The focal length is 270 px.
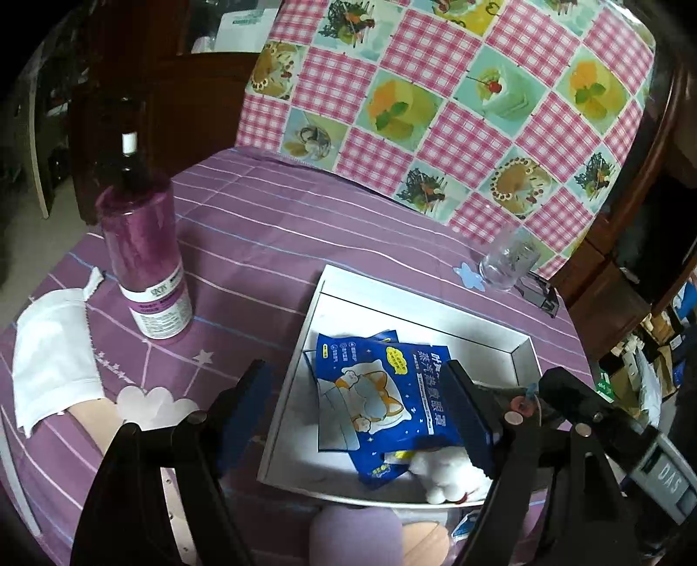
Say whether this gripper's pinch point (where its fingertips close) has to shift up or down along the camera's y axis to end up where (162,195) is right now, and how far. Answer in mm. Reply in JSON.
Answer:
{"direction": "up", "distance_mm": 91}

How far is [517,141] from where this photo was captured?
1.056 ft

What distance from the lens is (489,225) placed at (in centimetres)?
47.3

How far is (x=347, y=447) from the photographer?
0.489 feet

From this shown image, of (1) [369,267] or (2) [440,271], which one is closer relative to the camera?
(1) [369,267]

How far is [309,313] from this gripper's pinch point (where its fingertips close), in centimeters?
8.8

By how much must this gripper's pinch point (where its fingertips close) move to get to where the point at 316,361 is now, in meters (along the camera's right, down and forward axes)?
(-0.029, 0.019, 0.069)

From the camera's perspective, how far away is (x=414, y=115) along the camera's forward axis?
1.177ft

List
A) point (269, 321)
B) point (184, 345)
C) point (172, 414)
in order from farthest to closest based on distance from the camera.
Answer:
1. point (269, 321)
2. point (184, 345)
3. point (172, 414)

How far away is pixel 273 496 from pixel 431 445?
0.119 metres

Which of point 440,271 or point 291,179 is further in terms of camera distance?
point 291,179

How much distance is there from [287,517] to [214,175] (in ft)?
1.605

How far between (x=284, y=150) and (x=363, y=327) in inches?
15.94

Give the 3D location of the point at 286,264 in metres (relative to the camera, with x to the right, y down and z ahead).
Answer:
(-0.077, -0.031, 0.296)

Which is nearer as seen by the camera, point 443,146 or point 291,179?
point 443,146

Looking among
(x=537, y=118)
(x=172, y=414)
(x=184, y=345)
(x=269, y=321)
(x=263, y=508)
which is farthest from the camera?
(x=537, y=118)

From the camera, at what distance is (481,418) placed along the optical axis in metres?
0.073

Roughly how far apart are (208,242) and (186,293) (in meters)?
0.119

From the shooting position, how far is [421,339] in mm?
277

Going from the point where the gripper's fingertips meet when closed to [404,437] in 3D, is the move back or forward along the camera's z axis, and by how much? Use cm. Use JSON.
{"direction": "forward", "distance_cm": 3.6}

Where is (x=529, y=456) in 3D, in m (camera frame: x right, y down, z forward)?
(0.048, 0.045, 0.051)

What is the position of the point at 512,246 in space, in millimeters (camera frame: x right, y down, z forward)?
(245, -71, 359)

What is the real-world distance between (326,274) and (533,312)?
379mm

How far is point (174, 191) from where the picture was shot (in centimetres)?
33.2

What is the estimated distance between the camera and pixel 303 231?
35.0 cm

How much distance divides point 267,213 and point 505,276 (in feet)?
1.268

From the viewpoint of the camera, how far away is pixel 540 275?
1.694 ft
